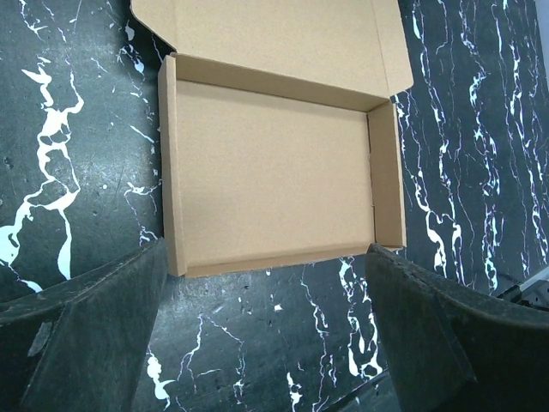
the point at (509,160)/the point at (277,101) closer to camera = point at (277,101)
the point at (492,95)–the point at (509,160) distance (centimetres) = 9.4
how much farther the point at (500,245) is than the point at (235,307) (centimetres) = 20.2
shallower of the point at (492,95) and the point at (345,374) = point at (345,374)
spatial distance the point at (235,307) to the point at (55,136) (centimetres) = 15.9
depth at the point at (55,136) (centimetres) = 19.1
